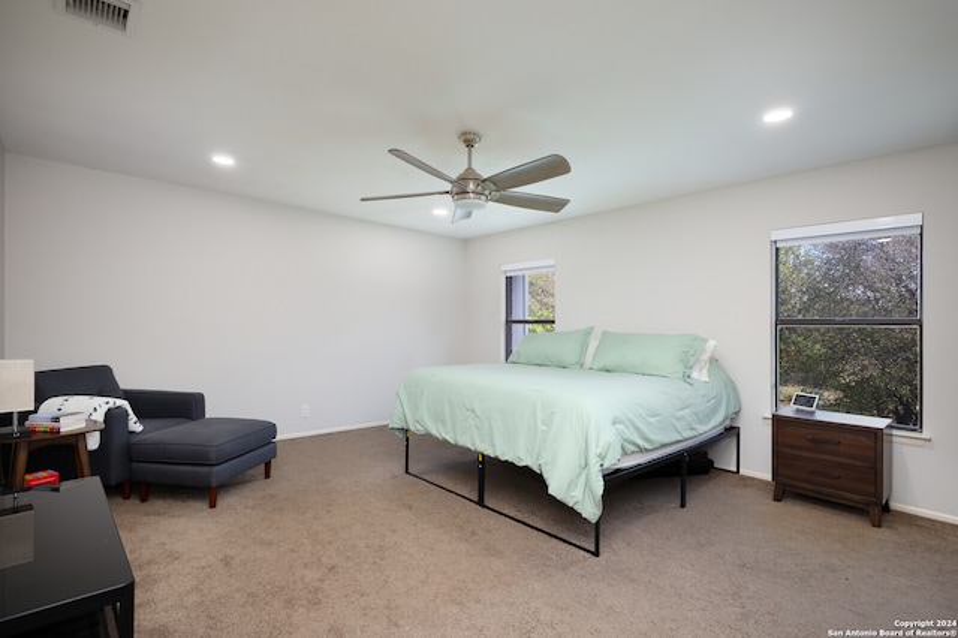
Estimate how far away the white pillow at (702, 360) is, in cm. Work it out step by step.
Endpoints: (708, 339), (699, 381)
True size ~ 33.7 cm
Size in the image = sqrt((708 - 699)**2 + (381 - 339)**2) = 43 px
Focal length ~ 460 px
Distance from the camera = focal length * true size / size in the image = 460 * 33.7 / 43 = 360.5 cm
